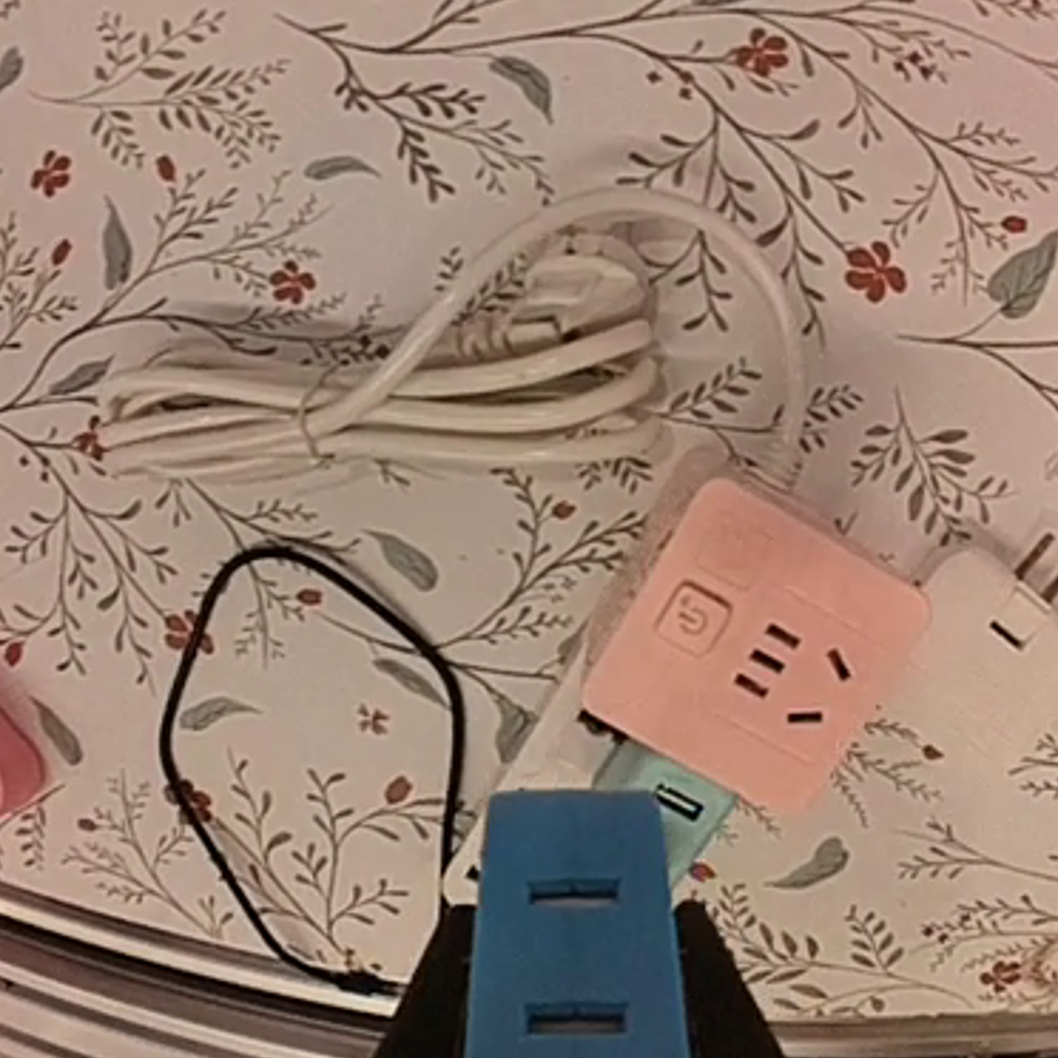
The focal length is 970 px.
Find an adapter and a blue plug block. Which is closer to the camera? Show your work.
Adapter: at (749, 661), depth ≈ 20.0 cm
Blue plug block: at (578, 1033), depth ≈ 6.3 cm
Comparison: 6.3 < 20.0
Answer: blue plug block
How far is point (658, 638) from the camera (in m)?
0.202
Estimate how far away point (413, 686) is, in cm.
30.2
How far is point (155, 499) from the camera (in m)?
0.306
